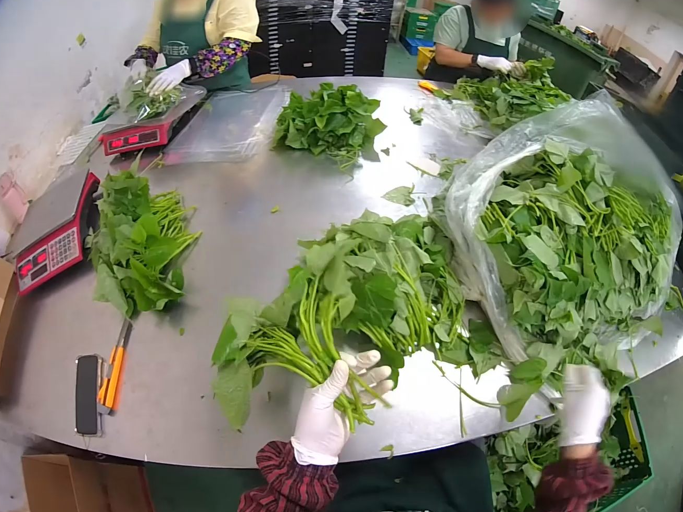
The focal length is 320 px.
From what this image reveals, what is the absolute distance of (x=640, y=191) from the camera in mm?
474

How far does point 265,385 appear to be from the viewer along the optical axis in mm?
474

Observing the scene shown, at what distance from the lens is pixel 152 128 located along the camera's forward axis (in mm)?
859

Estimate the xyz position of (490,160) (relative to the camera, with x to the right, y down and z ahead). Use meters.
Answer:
(0.283, -0.194, 0.559)

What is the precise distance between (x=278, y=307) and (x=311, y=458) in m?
0.185

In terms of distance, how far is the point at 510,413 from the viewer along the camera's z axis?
42.1cm

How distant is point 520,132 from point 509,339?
16.26 inches

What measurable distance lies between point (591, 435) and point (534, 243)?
31.8 centimetres

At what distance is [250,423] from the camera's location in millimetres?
452

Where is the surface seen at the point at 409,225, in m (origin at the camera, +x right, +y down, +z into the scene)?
(0.124, -0.056, 0.578)

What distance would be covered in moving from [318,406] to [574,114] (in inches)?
27.73

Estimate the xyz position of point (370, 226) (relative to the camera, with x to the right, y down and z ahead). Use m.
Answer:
(0.046, -0.047, 0.510)

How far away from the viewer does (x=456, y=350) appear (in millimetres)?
512

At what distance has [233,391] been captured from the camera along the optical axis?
1.137 ft

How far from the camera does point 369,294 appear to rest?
1.560 feet

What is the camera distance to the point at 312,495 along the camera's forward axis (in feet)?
0.932

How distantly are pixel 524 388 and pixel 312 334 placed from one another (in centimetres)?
39.0

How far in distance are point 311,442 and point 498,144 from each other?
1.958 ft
